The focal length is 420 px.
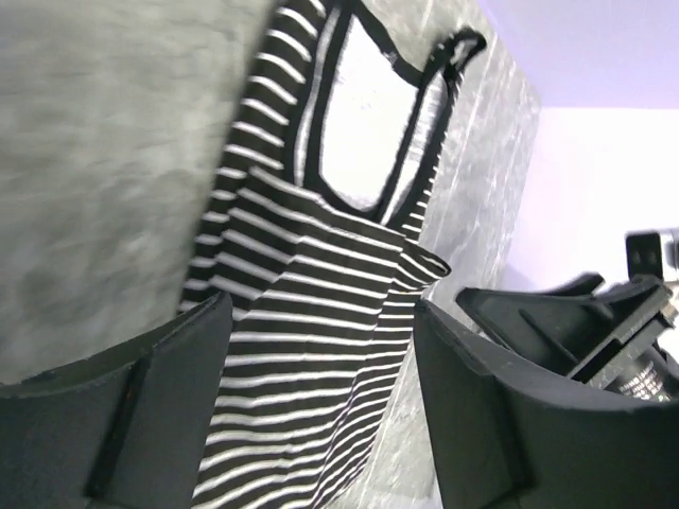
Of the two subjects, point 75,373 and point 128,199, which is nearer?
point 75,373

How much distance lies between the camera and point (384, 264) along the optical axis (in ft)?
0.813

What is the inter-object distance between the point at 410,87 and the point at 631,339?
0.734ft

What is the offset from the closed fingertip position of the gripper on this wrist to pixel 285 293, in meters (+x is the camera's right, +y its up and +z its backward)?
(-0.018, 0.001, -0.043)

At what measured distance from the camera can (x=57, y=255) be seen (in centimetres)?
12.8

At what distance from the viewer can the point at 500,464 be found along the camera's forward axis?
0.065 meters

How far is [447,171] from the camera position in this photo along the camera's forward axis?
385 millimetres

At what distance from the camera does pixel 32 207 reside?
0.119 m

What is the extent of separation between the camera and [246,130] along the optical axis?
0.172 metres

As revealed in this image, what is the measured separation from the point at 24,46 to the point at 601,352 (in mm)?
328

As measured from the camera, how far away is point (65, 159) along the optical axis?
0.123 m

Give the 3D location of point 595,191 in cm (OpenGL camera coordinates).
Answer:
(42.5, 10.8, -67.8)

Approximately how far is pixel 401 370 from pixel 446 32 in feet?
0.983

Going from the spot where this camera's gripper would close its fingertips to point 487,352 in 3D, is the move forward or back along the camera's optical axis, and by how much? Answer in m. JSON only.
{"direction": "back", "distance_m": 0.054}

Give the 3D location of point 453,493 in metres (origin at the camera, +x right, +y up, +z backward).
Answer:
(0.026, -0.053, -0.092)

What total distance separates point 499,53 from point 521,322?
300 mm

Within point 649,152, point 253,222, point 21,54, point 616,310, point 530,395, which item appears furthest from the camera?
point 649,152

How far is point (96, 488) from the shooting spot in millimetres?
70

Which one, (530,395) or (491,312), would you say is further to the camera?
(491,312)

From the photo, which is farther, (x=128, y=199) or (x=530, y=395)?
(x=128, y=199)

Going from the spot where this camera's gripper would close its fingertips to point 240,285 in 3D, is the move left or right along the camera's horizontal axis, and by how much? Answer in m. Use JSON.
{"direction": "left", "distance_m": 0.036}

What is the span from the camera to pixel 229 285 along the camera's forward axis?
0.176m

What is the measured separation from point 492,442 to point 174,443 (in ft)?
0.232

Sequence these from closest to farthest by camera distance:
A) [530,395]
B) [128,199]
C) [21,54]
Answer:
[530,395]
[21,54]
[128,199]

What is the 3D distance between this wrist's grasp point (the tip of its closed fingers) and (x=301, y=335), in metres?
0.064

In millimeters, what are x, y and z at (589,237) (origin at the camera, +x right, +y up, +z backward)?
(420, 34, -688)

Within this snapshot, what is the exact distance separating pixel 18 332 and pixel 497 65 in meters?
0.464
